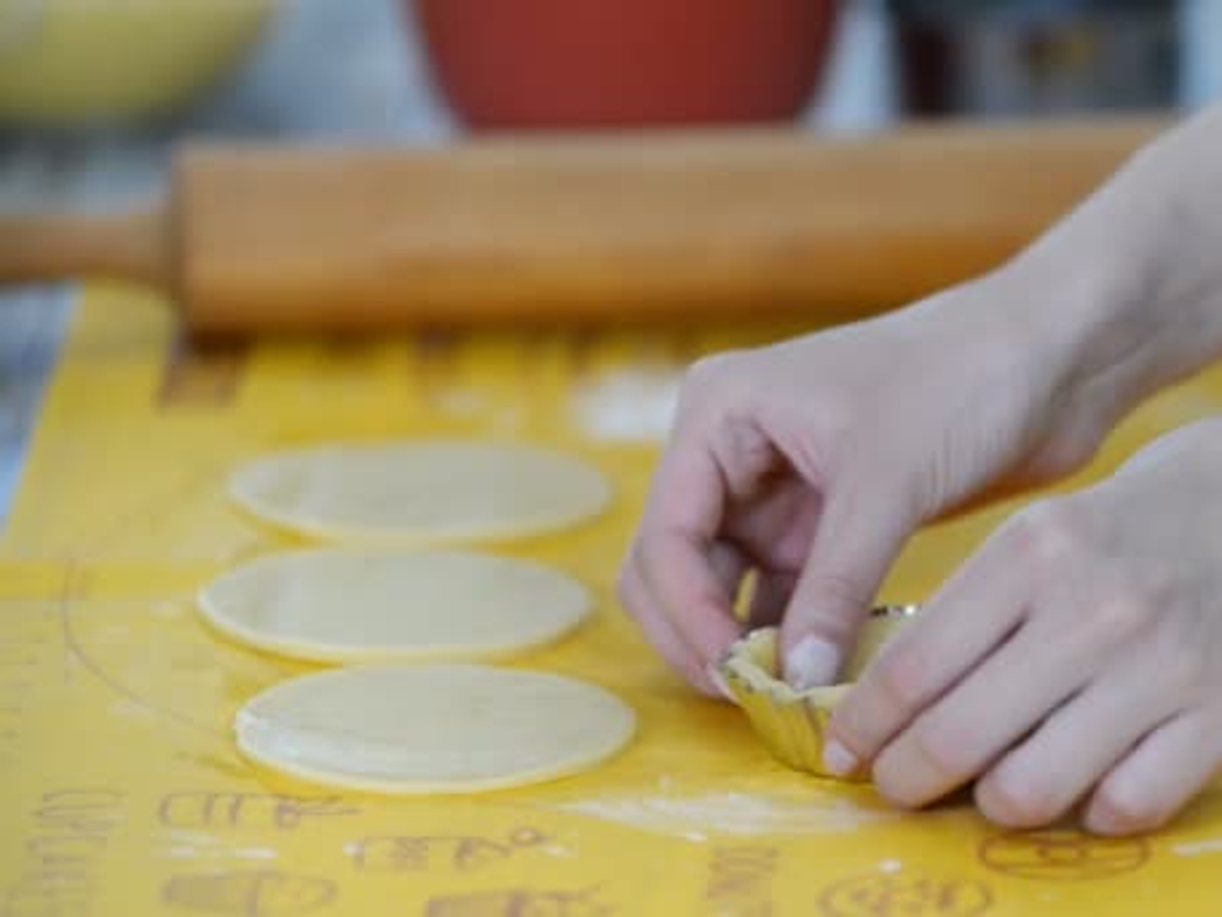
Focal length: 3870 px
In this image, the depth of the round dough disc at (432, 727) is roughly 93 cm.
Pixel (81, 631) has a depth from the camera of 100 cm.
The camera sees pixel (580, 711) at a depth of 94 cm.
From the camera's viewpoint, the farther of pixel (663, 725) and pixel (188, 403) is pixel (188, 403).
Measured point to point, the round dough disc at (432, 727) and pixel (663, 725) are 6 cm apart.
Straight-line distance, pixel (188, 403) to pixel (81, 631): 22 cm.
